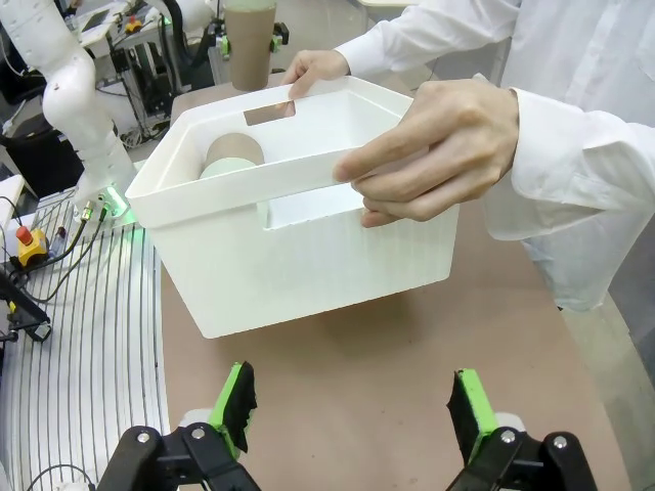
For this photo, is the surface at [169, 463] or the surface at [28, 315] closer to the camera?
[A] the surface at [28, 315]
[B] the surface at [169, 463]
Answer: B
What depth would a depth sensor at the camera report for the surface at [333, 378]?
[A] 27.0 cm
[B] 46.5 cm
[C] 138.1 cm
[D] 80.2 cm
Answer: B
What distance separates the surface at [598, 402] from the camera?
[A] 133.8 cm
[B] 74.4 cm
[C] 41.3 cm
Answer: C
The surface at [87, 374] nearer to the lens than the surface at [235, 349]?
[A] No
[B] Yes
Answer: A
